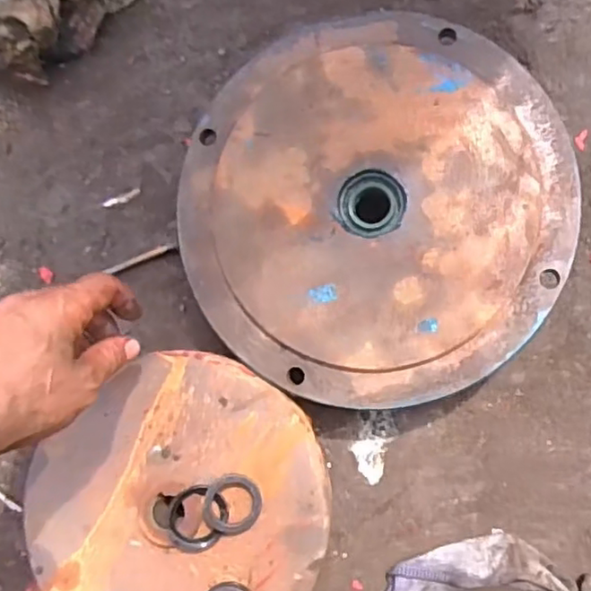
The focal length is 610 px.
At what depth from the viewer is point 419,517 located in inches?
19.18

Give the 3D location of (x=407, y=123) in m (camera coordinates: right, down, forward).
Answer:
(0.086, -0.129, 0.460)

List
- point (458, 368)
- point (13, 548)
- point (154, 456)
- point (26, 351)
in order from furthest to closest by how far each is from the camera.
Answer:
point (13, 548)
point (154, 456)
point (458, 368)
point (26, 351)

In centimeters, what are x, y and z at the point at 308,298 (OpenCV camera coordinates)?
(1.1, 0.2, 46.0)

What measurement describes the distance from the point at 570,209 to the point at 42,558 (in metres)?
0.479

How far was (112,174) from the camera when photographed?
0.572m

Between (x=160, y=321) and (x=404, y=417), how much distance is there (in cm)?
22.8

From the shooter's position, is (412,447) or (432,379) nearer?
(432,379)

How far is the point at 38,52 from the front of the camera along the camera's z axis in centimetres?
54.9

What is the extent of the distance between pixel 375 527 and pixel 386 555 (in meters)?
0.024

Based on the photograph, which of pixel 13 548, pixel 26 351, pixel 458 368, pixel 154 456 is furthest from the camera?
pixel 13 548

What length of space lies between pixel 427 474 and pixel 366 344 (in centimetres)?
13.0

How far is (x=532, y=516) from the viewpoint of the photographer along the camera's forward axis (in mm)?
474

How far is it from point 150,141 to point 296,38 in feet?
0.543

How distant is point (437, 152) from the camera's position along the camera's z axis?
453 mm

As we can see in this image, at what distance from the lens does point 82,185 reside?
0.573 metres

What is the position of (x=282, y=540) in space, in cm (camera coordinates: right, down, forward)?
(-0.9, 18.3, 45.8)

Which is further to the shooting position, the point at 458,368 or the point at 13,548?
the point at 13,548

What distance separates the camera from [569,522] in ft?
1.533

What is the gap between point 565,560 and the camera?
46.5 centimetres

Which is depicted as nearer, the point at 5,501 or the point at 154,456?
the point at 154,456

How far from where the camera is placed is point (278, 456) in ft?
1.528
